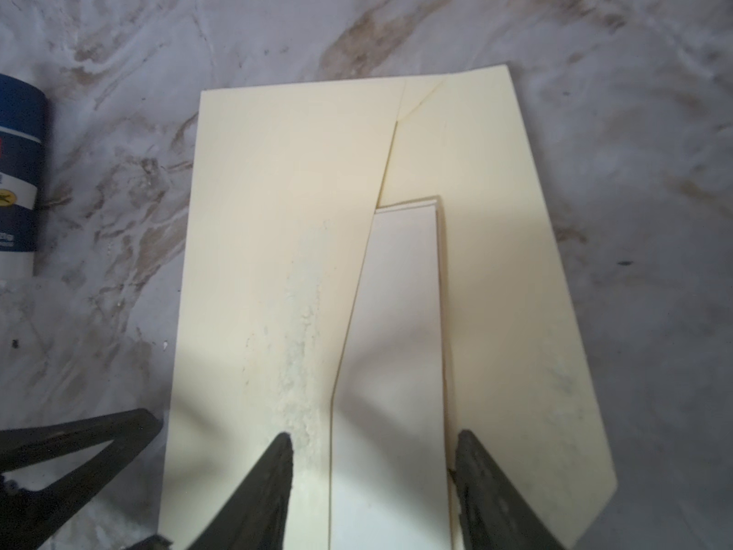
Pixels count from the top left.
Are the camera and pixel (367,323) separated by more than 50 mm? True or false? true
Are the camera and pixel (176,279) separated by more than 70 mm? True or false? true
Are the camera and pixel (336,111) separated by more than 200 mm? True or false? false
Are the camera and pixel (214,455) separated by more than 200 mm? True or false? false
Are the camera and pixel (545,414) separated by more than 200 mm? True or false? false
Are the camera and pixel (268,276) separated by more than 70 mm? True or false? true
